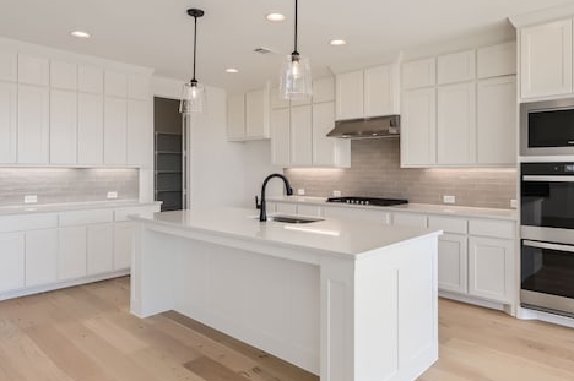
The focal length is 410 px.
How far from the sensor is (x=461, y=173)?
4.42 m

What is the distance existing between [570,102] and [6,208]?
5.26 meters

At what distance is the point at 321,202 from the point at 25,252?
3.19 m

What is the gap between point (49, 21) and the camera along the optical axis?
3.55 metres

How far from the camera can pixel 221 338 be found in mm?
3157

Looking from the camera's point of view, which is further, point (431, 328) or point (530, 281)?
point (530, 281)

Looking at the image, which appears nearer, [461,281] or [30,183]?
[461,281]

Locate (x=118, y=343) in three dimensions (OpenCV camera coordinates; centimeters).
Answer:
(-124, 112, 309)

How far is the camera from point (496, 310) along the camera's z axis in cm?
376

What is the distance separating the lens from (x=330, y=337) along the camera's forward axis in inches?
85.4

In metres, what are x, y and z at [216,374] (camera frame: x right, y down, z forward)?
(-0.44, 1.15, 2.65)

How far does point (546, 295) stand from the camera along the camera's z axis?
340cm

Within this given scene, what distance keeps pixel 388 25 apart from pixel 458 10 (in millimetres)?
596

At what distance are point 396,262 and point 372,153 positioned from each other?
3035 millimetres

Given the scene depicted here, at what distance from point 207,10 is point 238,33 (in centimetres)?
59

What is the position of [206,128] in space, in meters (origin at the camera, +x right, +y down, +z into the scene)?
(-1.23, -0.97, 6.34)

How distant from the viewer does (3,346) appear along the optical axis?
10.0ft

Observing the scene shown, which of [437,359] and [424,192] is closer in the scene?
[437,359]

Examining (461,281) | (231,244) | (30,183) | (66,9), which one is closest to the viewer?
(231,244)

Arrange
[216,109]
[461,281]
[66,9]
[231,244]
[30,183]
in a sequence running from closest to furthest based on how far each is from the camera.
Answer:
[231,244] → [66,9] → [461,281] → [30,183] → [216,109]

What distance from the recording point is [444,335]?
323 cm

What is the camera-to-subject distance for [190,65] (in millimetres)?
5071

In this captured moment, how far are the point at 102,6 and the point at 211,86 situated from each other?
3.03 metres
